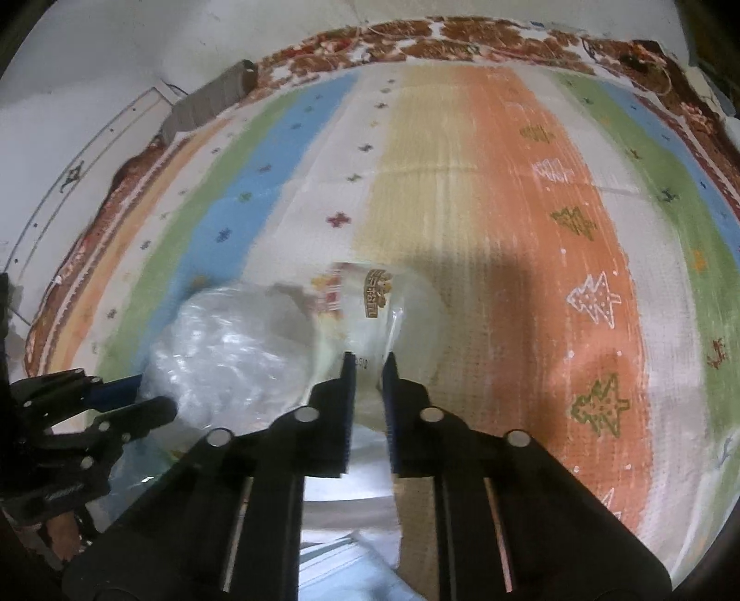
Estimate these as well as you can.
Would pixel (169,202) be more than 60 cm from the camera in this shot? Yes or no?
No.

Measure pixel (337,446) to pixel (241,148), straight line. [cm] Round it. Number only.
49

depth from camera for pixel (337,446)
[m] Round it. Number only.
0.07

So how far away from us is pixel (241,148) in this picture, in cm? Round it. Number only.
41

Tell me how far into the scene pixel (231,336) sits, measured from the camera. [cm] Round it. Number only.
13

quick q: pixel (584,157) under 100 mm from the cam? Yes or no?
No.

